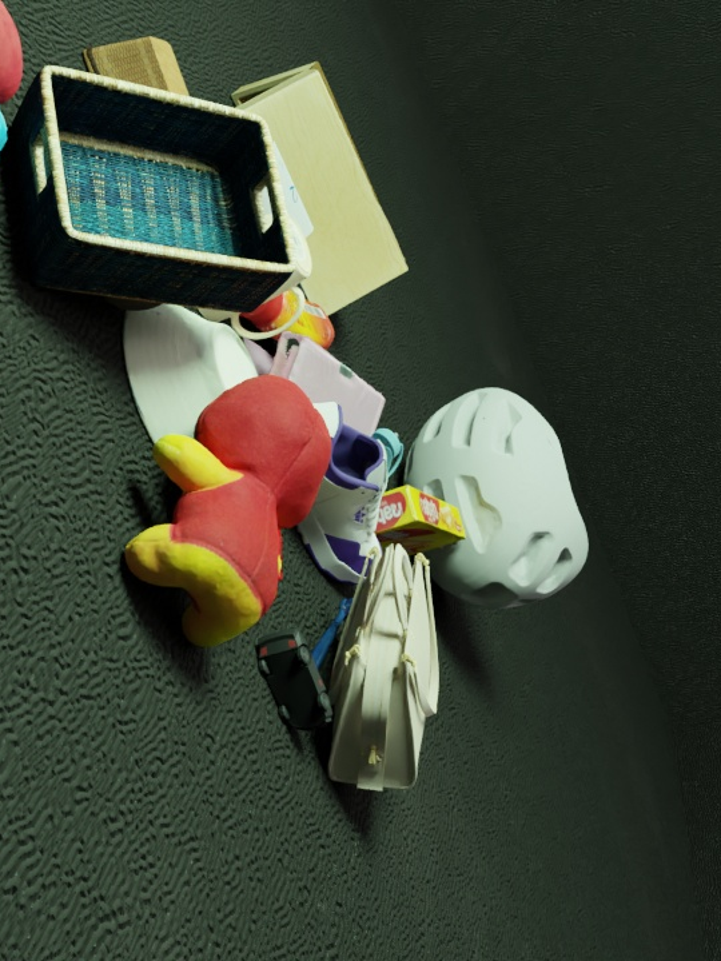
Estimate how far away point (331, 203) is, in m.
1.34
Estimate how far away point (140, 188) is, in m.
0.87
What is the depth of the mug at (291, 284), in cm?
114.3
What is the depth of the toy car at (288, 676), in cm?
102.8
